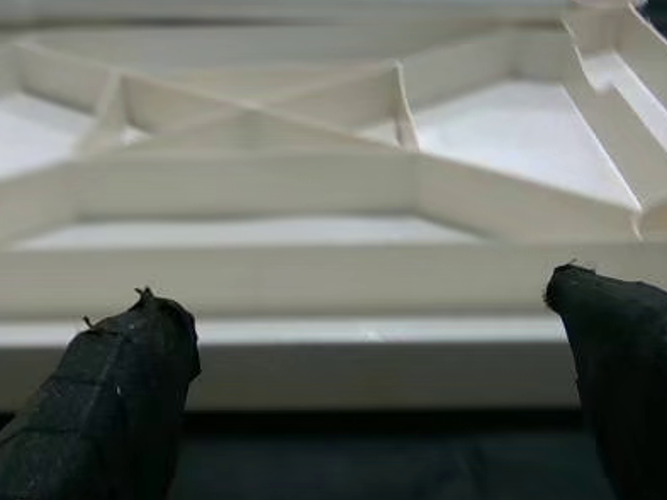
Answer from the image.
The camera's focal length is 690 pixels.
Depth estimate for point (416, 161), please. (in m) 0.295
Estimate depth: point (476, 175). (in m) 0.284
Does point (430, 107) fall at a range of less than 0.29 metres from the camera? No.
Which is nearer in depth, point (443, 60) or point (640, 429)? point (640, 429)
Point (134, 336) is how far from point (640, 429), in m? 0.061
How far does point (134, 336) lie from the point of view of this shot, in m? 0.084
